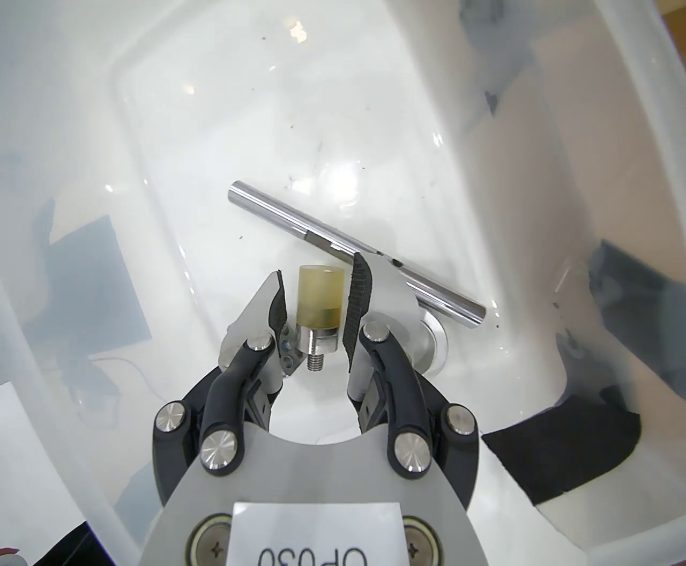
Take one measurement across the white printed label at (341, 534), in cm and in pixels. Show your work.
Physical size ~ 3.3 cm
Edge pixels: (231, 534), (403, 534)
Size in pixels = 403 - 231 = 172 px
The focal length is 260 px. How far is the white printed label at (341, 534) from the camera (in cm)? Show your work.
Distance from the camera = focal length * physical size / size in pixels = 260 * 3.3 / 172 = 5.0 cm
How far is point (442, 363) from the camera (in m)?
0.150
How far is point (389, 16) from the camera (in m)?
0.127
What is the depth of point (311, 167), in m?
0.149
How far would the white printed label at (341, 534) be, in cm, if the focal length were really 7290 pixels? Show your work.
Distance from the camera = focal length * physical size / size in pixels = 7290 * 3.3 / 172 = 139.9 cm
